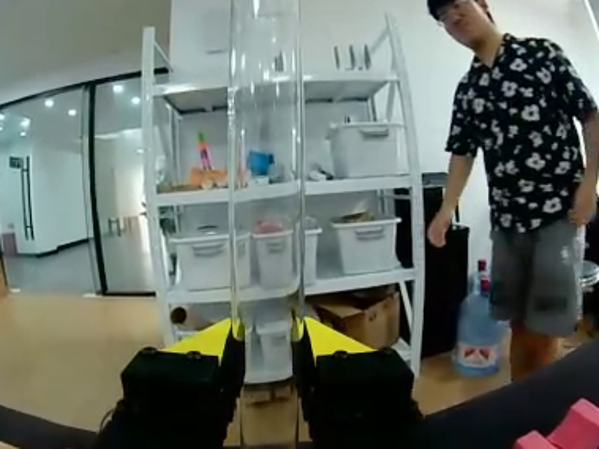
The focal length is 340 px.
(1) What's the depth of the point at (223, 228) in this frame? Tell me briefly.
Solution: About 173 centimetres from the camera.
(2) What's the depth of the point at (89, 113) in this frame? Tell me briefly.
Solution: About 282 centimetres from the camera.
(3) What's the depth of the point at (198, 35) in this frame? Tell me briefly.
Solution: About 168 centimetres from the camera.
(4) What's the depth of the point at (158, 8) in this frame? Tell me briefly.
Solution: About 216 centimetres from the camera.
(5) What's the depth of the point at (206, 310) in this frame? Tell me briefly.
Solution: About 159 centimetres from the camera.
